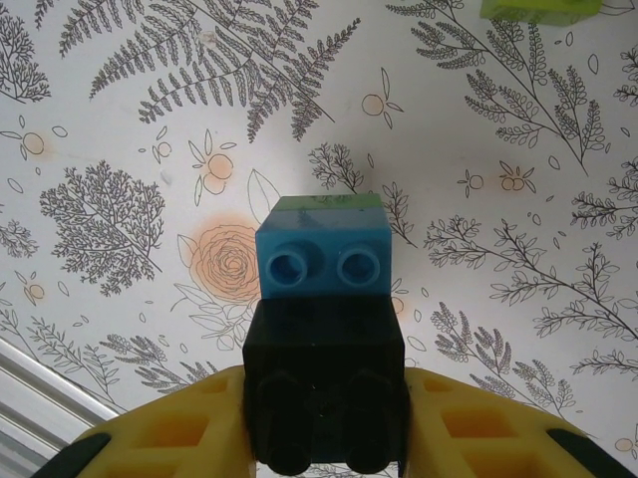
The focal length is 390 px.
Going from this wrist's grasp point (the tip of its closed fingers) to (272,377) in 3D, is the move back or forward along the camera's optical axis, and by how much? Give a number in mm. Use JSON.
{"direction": "back", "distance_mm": 19}

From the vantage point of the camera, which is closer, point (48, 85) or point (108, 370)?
point (48, 85)

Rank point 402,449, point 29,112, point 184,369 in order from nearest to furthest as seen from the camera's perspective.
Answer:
point 402,449 → point 29,112 → point 184,369

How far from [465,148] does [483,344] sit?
91mm

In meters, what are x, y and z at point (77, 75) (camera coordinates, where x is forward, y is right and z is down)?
(0.155, -0.098, -0.066)

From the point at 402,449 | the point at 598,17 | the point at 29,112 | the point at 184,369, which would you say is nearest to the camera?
the point at 402,449

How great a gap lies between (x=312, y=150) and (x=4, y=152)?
0.441 ft

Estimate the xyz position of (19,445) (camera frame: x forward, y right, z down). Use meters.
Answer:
(0.221, -0.174, 0.119)

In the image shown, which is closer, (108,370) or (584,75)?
(584,75)

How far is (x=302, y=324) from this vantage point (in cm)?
8.1

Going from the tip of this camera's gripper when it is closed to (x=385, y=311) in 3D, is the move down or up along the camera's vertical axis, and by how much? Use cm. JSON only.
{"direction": "up", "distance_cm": 2.0}

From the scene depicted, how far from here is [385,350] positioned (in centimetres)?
7.5

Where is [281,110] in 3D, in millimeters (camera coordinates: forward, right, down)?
(154, -16, -51)

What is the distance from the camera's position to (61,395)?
208 millimetres

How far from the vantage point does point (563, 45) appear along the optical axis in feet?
0.46

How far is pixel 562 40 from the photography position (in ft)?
0.46

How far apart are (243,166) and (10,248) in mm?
121

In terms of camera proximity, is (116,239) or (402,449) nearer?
(402,449)

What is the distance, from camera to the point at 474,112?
150mm

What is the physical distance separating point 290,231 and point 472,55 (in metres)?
0.11

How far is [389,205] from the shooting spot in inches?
6.43

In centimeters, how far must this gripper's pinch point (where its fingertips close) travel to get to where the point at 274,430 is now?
2.0

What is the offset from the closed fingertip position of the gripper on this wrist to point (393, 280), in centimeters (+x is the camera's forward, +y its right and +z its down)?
(8.1, 3.1, -1.7)

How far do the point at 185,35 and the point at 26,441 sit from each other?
9.36 inches

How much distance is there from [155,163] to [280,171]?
5.4cm

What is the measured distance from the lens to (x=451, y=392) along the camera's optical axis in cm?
7.5

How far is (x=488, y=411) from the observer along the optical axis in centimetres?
7.0
